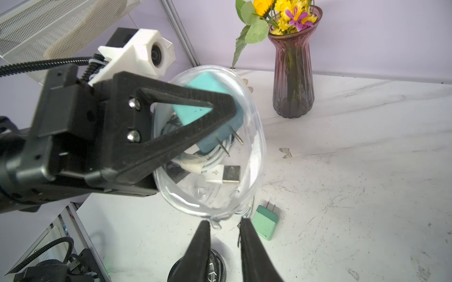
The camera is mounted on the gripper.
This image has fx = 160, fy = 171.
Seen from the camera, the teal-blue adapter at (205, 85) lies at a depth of 121 millimeters.
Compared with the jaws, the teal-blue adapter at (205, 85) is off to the left.
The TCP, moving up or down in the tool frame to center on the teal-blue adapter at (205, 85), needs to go 67 millimeters up.
